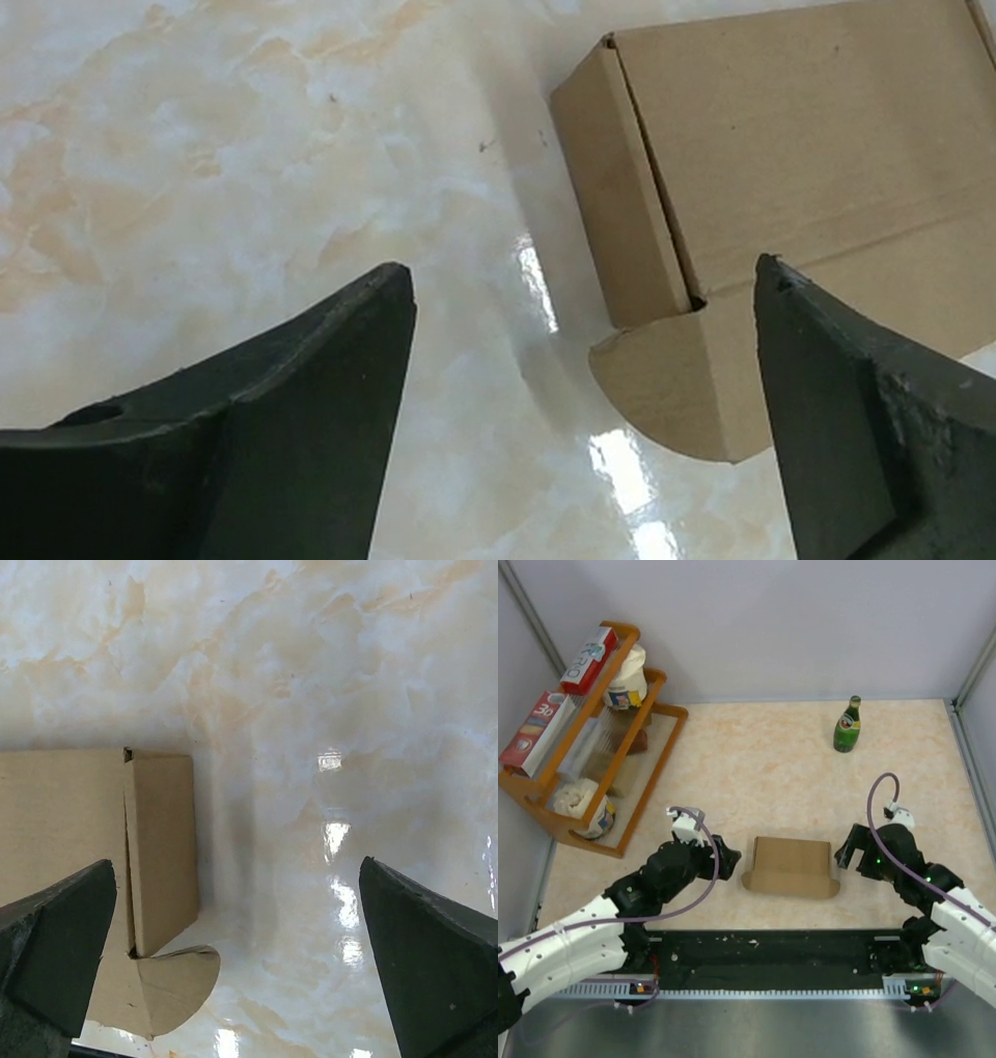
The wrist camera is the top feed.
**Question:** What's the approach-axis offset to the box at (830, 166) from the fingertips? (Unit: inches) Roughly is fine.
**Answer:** 3 inches

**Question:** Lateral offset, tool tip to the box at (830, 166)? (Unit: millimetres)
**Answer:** right 86 millimetres

